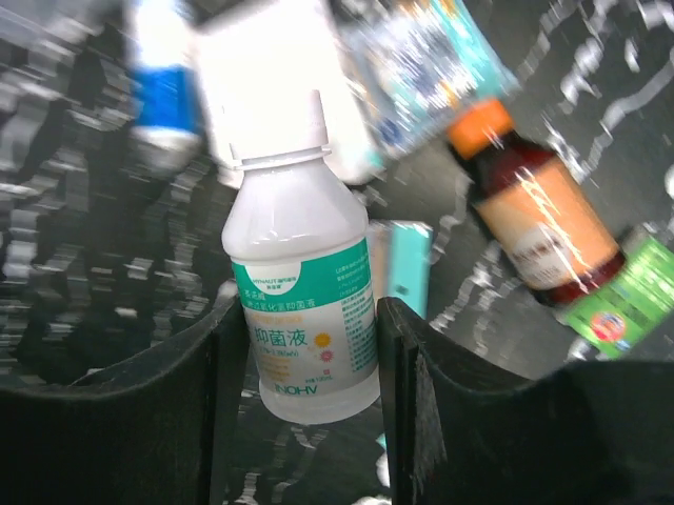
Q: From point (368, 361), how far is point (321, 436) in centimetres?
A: Approximately 16.3 centimeters.
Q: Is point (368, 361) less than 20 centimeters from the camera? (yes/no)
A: yes
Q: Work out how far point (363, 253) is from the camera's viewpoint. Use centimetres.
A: Around 12.5 centimeters.
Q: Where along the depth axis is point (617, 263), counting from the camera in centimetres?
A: 18.2 centimeters or so.
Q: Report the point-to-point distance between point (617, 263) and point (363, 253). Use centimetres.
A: 12.9 centimeters or so.
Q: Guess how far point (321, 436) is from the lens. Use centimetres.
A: Close to 26.9 centimeters.
